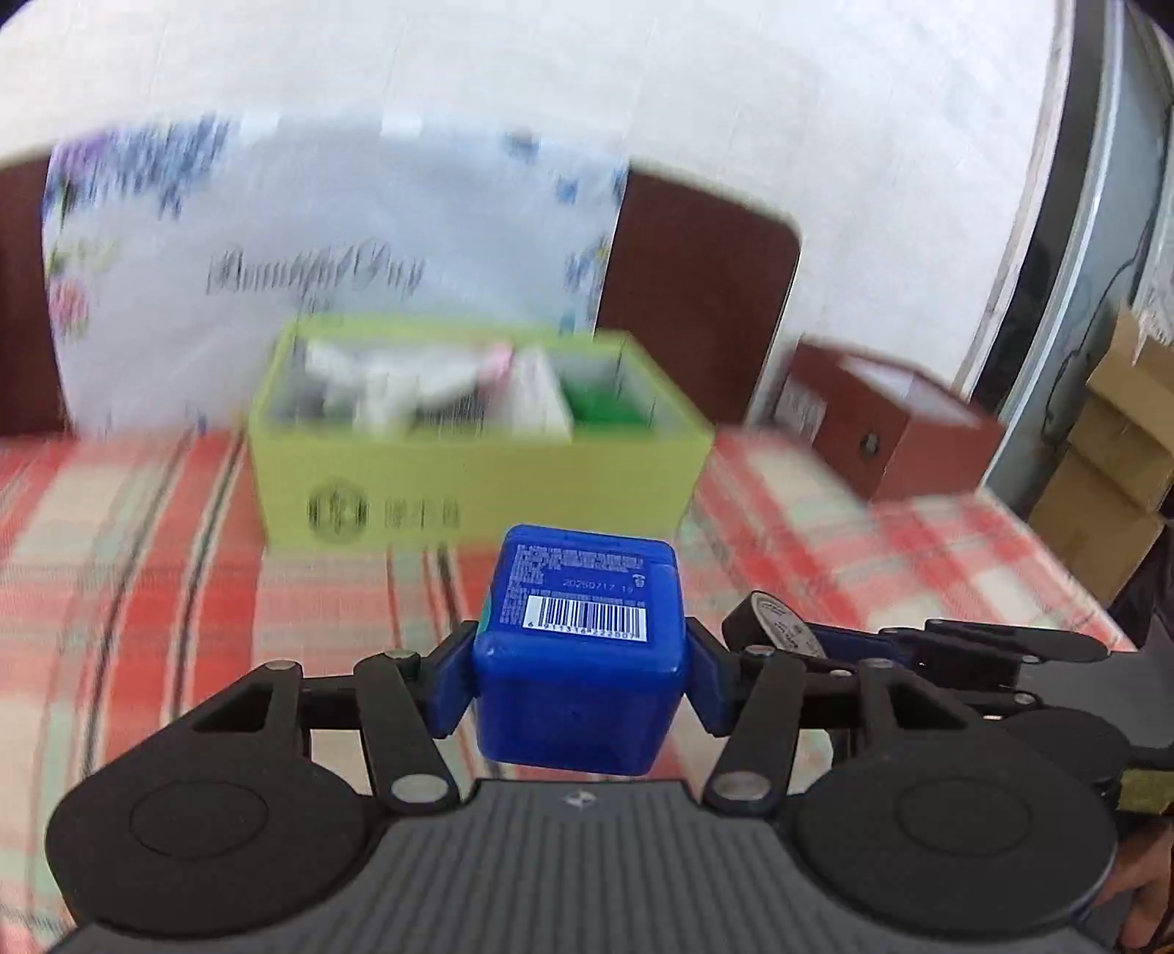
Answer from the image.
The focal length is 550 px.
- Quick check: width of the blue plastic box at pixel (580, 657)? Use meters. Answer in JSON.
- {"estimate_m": 0.048}
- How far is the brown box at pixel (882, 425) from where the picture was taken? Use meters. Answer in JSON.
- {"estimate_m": 0.477}
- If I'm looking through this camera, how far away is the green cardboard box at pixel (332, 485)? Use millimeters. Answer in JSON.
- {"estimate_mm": 277}
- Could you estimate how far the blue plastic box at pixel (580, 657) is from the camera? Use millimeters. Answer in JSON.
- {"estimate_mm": 116}
